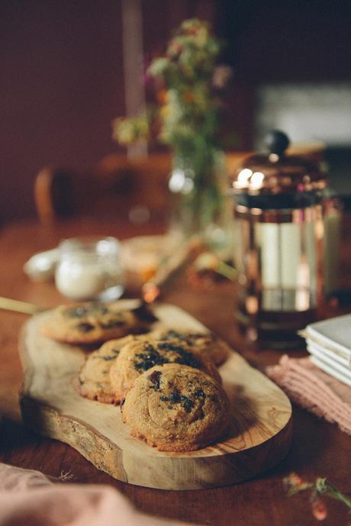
<question>What depth would a depth sensor at the camera report for the wooden serving board? Use millimeters. A rough figure will do.</question>
<answer>612 mm.</answer>
<question>Figure out whether the glass vase or the french press coffee maker is nearer the camera.</question>
<answer>The french press coffee maker.</answer>
<question>What's the distance from my viewpoint to the golden brown cookie at 96,323? Use millimeters. A rough figure will do.</question>
<answer>782 mm.</answer>
<question>What's the camera depth reading for point 184,101? Use millimeters. A rough figure will do.</question>
<answer>1000 mm.</answer>
